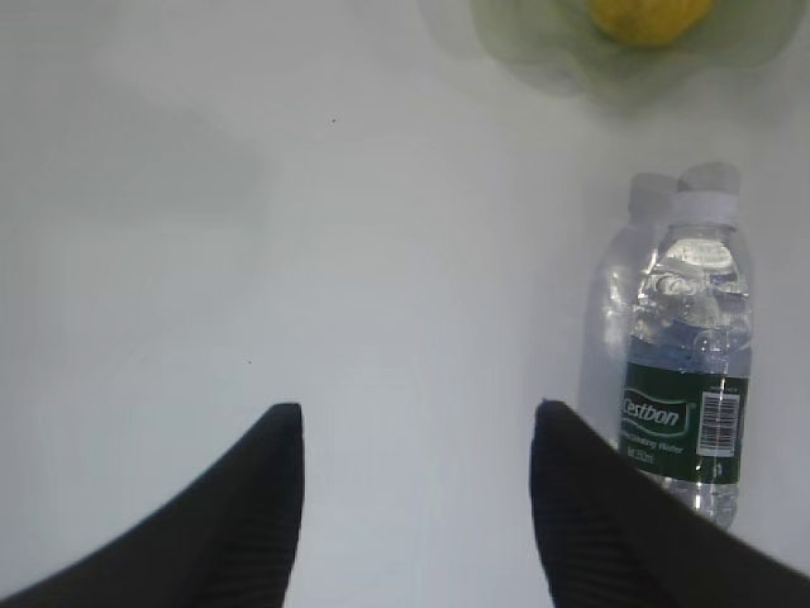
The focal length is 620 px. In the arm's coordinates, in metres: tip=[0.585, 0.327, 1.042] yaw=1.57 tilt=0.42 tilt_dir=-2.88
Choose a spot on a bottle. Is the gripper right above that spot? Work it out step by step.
Bottle: at (685, 398)
Where the gripper would land: (460, 351)
Gap right in the image ≈ 0.113 m
Gap up in the image ≈ -0.017 m
Image right, in the arm's axes = (cos(yaw), sin(yaw)) = (cos(1.57), sin(1.57)) = (0.001, 1.000)
Image up, in the arm's axes = (-sin(yaw), cos(yaw)) = (-1.000, 0.001)
Move = gap right * image right + gap up * image up = 0.113 * (0.001, 1.000) + (-0.017) * (-1.000, 0.001) = (0.017, 0.113) m
Goal = tip + move = (0.585, 0.327) + (0.017, 0.113) = (0.602, 0.440) m
Length of the move = sqrt(0.017^2 + 0.113^2) = 0.114 m
Lined up (within 0.02 m)? 0.114 >= 0.02, so no
